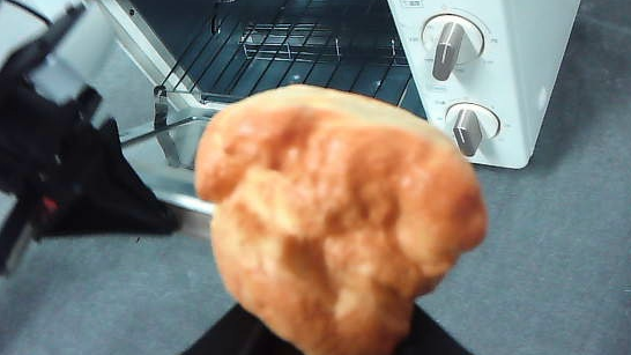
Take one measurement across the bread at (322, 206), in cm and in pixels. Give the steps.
Physical size ≈ 4.6 cm
Edges: (213, 119), (429, 291)
Size in the image = √((429 - 213)² + (291 - 119)²) = 276 px
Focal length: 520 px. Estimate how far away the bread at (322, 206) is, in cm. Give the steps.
Depth = focal length · physical size / size in the image = 520 · 4.6 / 276 = 8.7 cm
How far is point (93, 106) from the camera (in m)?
0.397
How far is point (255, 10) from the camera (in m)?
0.581
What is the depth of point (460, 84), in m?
0.335
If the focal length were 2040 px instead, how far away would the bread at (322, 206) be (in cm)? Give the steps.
Depth = focal length · physical size / size in the image = 2040 · 4.6 / 276 = 34.0 cm
